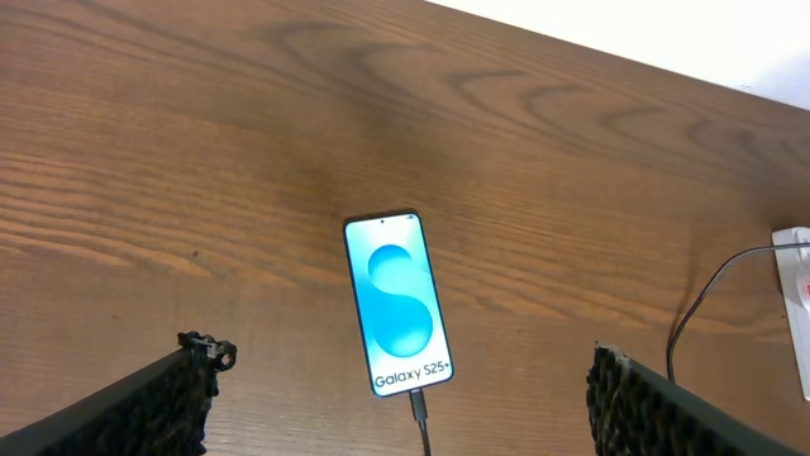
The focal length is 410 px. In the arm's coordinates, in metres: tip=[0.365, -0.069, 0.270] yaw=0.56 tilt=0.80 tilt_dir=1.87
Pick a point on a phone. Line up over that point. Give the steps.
Phone: at (409, 361)
Spot straight below the gripper: (320, 363)
Gap right in the picture ≈ 0.076 m
Gap up in the picture ≈ 0.002 m
Picture right, in the arm's axes = (cos(yaw), sin(yaw)) = (cos(0.56), sin(0.56)) = (0.847, 0.531)
Picture up, in the arm's axes = (-sin(yaw), cos(yaw)) = (-0.531, 0.847)
Move = gap right × picture right + gap up × picture up = 0.076 × (0.847, 0.531) + 0.002 × (-0.531, 0.847) = (0.063, 0.042) m
New position = tip + move = (0.365, -0.069) + (0.063, 0.042) = (0.428, -0.027) m
Distance to move = √(0.063² + 0.042²) = 0.076 m
Lined up before the move (within 0.02 m)? 0.076 ≥ 0.02, so no
